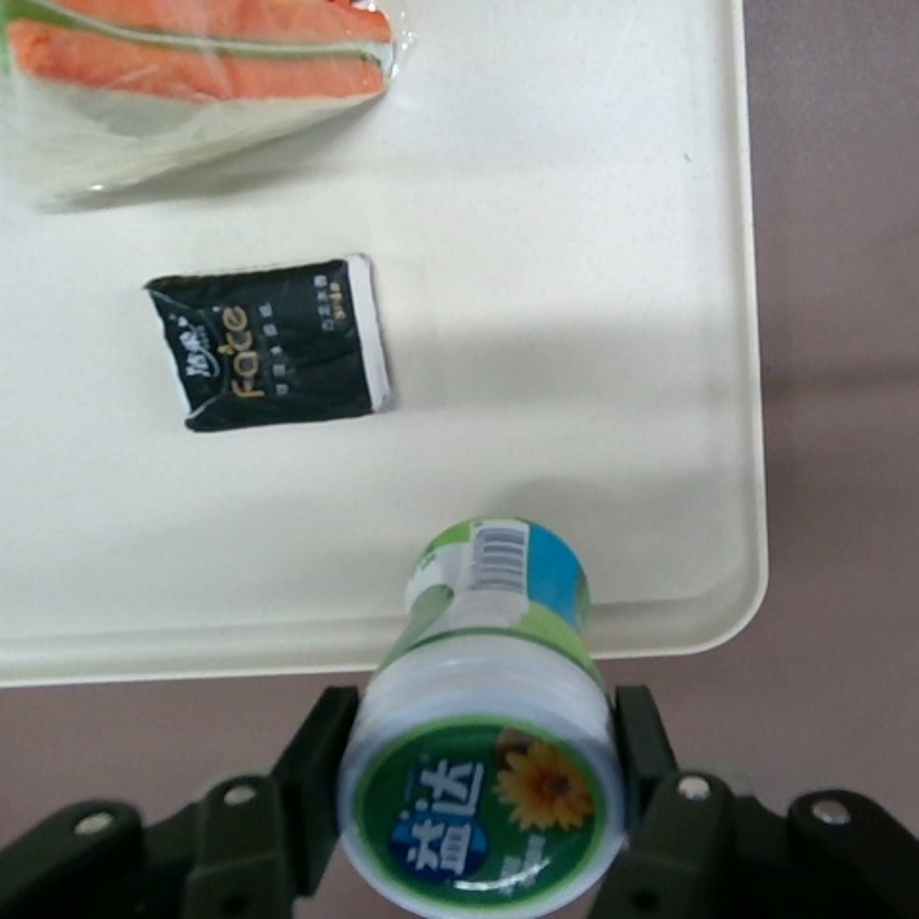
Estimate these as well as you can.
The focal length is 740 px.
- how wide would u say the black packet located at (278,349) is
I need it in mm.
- about 72 mm
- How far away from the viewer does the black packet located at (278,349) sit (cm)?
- about 24.9 cm
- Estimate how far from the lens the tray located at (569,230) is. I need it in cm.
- about 25.5 cm
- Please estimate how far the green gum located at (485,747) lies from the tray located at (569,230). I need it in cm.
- about 18.2 cm
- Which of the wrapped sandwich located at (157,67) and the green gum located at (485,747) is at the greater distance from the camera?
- the wrapped sandwich
